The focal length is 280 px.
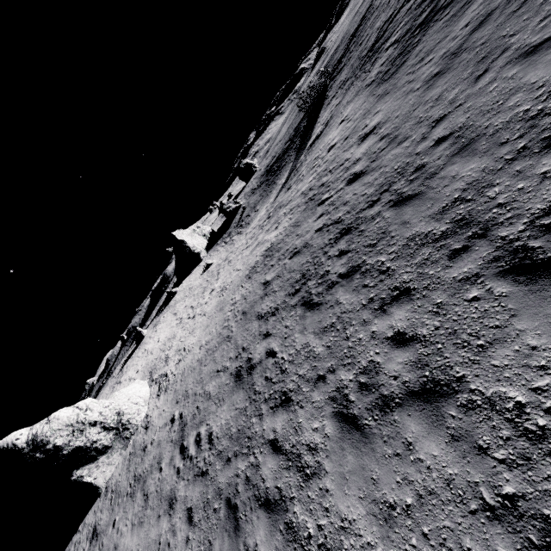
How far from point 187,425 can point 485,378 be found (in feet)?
38.0

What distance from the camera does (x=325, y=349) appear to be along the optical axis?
7.21 meters

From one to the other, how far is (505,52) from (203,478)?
14.7 metres

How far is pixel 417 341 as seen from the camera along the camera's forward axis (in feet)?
16.7

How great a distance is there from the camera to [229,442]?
8617 millimetres

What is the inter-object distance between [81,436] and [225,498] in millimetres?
12804

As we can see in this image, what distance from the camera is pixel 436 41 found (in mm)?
11234

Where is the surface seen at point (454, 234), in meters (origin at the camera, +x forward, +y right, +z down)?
(5.64, 3.66, -0.84)

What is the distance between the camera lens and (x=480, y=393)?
3.88 m

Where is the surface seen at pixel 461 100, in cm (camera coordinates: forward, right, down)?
(771, 522, -491)

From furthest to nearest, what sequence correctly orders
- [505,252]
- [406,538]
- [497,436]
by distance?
1. [505,252]
2. [406,538]
3. [497,436]

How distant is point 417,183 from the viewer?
7555mm

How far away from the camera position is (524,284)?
411cm

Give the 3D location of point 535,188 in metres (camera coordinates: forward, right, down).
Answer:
(4.70, 4.44, -1.49)

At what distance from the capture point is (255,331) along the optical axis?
11.6m

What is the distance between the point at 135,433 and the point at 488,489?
18888 millimetres

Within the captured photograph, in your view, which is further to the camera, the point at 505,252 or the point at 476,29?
the point at 476,29

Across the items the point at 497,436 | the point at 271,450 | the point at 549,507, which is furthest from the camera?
the point at 271,450

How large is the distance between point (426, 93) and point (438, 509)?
462 inches

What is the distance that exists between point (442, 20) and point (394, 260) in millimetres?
12534

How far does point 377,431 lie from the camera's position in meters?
4.86

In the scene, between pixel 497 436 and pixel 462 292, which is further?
pixel 462 292

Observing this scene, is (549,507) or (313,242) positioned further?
(313,242)
